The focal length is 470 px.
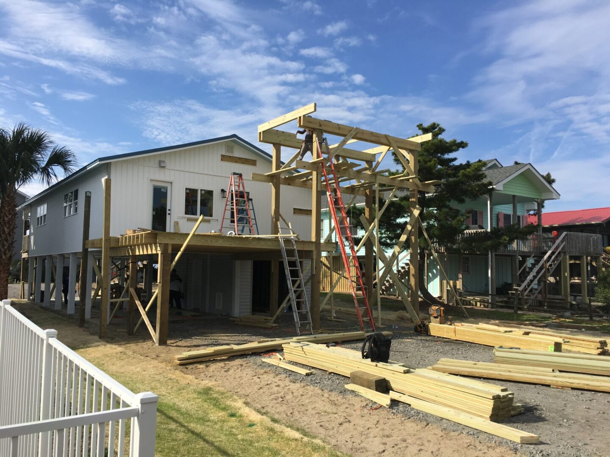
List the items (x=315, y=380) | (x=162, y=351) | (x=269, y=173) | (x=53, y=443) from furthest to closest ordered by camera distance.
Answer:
(x=269, y=173) → (x=162, y=351) → (x=315, y=380) → (x=53, y=443)

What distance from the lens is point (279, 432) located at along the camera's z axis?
594 cm

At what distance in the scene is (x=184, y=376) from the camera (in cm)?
881

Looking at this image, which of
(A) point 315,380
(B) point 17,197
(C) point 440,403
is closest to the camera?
(C) point 440,403

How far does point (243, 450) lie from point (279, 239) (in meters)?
8.87

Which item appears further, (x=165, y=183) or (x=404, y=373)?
(x=165, y=183)

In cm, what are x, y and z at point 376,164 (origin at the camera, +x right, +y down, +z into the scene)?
(261, -234, 1709)

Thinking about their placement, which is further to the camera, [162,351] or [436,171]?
[436,171]

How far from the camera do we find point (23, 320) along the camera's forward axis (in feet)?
17.2

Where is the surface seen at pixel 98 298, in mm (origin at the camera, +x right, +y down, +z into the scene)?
(-12247, 4174, 27781)

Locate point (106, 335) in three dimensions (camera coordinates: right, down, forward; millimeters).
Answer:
(-5720, 3088, 13500)

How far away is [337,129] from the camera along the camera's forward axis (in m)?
14.4

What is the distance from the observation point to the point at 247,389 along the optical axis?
26.1ft

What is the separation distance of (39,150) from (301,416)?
1993 cm

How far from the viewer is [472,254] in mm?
26812

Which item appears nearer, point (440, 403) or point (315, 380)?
point (440, 403)

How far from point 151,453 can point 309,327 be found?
11114 mm

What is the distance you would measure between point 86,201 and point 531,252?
22886 millimetres

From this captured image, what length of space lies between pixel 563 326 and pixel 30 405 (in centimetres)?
1701

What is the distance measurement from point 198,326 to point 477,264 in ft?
62.3

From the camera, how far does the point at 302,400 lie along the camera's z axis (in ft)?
24.2

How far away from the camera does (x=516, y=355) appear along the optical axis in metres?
9.73

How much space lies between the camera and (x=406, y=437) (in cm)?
582
